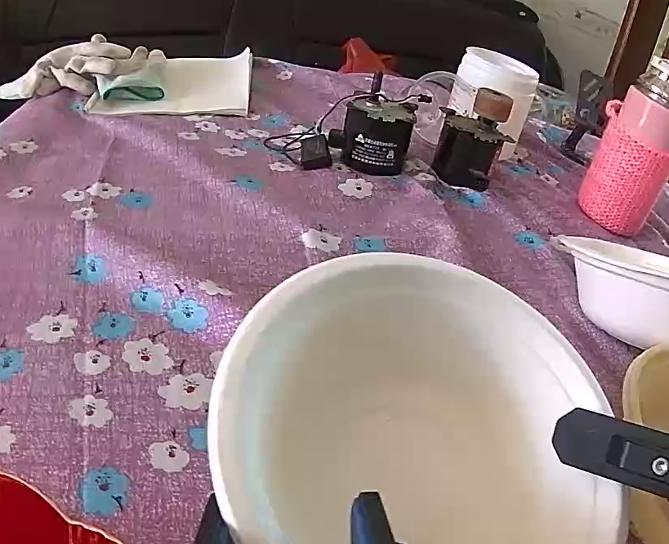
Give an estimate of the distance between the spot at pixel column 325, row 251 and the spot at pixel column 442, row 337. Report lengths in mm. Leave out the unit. 156
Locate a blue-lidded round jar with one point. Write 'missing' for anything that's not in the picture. missing
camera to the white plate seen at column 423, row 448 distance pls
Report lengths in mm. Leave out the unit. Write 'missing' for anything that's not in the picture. 155
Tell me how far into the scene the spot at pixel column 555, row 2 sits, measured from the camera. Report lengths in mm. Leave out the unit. 1553
